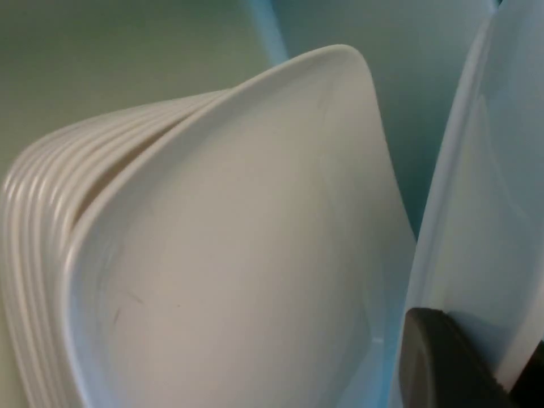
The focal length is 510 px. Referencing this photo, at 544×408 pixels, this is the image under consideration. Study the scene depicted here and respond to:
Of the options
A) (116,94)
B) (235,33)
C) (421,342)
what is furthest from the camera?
(235,33)

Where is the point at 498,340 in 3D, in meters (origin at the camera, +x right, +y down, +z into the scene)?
(0.040, 0.024, 0.091)

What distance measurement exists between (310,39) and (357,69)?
76mm

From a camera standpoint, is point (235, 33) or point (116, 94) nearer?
point (116, 94)

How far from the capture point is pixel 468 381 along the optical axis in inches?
3.24

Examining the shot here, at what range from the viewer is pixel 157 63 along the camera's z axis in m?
0.286

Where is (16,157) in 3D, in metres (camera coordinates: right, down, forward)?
(-0.107, -0.019, 0.214)

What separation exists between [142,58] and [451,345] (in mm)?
235

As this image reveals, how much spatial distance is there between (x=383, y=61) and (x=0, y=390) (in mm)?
266

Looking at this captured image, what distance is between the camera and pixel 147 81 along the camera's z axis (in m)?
0.278

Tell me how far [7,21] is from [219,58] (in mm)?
131

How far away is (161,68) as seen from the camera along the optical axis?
0.942ft

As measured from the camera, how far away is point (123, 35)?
27.0 cm

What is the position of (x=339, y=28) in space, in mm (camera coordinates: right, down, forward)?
(43, -112, 328)

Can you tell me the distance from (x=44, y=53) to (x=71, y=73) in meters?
0.014

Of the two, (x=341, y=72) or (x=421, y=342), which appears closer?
(x=421, y=342)

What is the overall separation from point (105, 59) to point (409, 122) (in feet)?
0.601

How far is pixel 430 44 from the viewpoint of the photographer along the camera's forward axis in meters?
0.295

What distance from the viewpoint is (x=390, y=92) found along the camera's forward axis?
322 millimetres

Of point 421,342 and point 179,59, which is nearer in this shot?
point 421,342

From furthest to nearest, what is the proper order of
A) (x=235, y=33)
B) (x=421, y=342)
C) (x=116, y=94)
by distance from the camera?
(x=235, y=33)
(x=116, y=94)
(x=421, y=342)

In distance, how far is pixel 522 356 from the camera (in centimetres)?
9.0

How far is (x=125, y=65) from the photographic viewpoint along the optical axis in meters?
0.269
